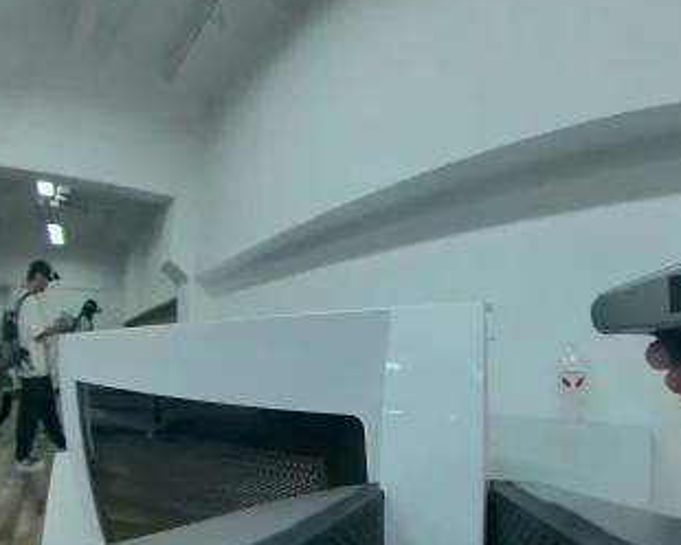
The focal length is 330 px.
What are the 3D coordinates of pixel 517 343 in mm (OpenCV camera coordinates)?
(486, 194, 816)

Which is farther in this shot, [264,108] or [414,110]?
[264,108]

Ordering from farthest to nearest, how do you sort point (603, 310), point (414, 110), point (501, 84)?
point (414, 110) → point (501, 84) → point (603, 310)

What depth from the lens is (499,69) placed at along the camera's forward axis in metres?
0.819

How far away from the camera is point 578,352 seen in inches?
26.70

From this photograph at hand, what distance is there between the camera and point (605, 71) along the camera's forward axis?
0.586 metres

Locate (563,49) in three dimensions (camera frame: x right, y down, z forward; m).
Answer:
(0.535, -0.620, 0.676)

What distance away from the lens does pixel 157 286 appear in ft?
12.947

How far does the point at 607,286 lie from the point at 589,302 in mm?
60

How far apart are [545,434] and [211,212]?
94.01 inches

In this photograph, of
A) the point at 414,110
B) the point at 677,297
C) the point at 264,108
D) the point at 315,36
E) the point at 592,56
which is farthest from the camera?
the point at 264,108

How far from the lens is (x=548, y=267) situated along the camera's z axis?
781 millimetres

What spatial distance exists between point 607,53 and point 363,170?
0.831 m

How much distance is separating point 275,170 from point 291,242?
14.79 inches

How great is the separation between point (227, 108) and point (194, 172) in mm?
568

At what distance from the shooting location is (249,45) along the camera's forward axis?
2317 mm

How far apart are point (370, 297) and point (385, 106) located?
0.714m

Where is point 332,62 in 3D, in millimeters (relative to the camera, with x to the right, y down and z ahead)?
(-76, -985, 1500)

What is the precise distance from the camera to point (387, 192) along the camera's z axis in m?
1.113

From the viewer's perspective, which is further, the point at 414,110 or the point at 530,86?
the point at 414,110

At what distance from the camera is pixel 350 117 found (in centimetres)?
131.2

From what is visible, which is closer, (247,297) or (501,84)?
(501,84)

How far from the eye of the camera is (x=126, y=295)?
566.8 centimetres
